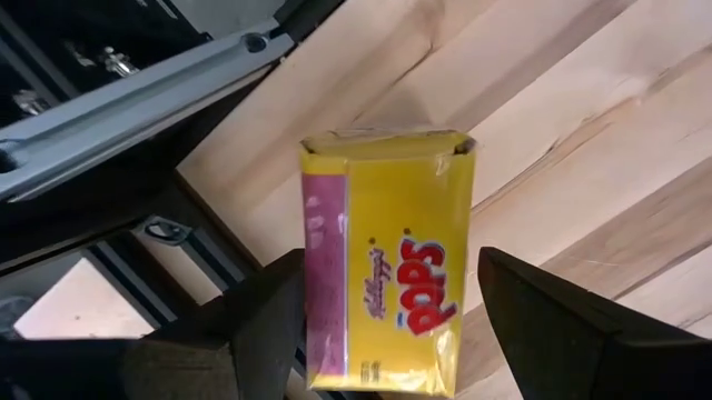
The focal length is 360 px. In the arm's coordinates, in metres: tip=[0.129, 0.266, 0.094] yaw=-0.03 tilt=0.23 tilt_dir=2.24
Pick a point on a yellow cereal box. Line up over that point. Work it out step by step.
Yellow cereal box: pixel (386, 179)
Where the gripper would land: (398, 261)
Offset right in the image: about -0.003 m
Offset up in the image: about 0.027 m
Image right, in the arm's axes = (cos(yaw), sin(yaw)) = (cos(-0.03), sin(-0.03)) = (1.000, -0.030)
Image up, in the arm's axes = (-sin(yaw), cos(yaw)) = (0.030, 1.000)
Move = offset right * image right + offset up * image up = -0.003 * (1.000, -0.030) + 0.027 * (0.030, 1.000) = (-0.002, 0.027) m
New position = tip + move = (0.129, 0.266) + (-0.002, 0.027) = (0.127, 0.293) m
Distance to move = sqrt((-0.002)^2 + 0.027^2) = 0.027 m
Lined up already (within 0.02 m)? 0.027 >= 0.02, so no
